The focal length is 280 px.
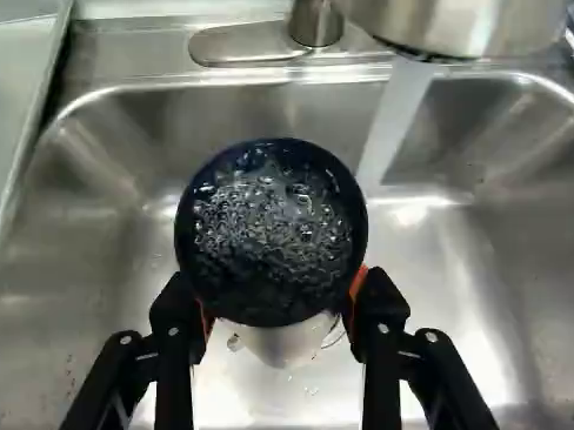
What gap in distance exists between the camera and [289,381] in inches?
14.65

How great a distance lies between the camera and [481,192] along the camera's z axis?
41.5 centimetres

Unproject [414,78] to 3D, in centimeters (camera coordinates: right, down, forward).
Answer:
(3.7, -3.9, 8.1)

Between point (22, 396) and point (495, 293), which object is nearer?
point (22, 396)

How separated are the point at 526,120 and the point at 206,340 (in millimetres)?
389

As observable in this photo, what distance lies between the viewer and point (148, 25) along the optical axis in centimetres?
30.6

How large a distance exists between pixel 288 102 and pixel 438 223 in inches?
11.98

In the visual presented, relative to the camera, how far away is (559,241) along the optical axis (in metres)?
0.32

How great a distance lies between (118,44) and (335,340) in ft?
1.47

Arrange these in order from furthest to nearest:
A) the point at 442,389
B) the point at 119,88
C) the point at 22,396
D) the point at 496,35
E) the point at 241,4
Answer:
the point at 241,4 > the point at 119,88 > the point at 22,396 > the point at 442,389 > the point at 496,35

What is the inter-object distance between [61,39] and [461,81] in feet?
1.35

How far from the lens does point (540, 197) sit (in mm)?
337

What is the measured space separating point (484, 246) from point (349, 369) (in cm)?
25.6

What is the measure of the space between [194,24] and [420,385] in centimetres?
37.7

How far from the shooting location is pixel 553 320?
0.32 meters

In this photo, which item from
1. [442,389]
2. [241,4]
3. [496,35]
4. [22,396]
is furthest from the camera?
[241,4]

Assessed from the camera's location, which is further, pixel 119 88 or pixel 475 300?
pixel 475 300

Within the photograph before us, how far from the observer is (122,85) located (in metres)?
0.28

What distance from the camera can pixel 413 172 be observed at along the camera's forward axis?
1.414ft

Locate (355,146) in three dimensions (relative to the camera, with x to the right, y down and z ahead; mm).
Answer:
(91, -91, 373)

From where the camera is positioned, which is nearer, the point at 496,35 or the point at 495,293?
the point at 496,35

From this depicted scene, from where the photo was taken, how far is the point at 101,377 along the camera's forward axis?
10.3 cm

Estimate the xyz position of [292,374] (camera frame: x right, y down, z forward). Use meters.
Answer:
(0.007, 0.208, 0.375)
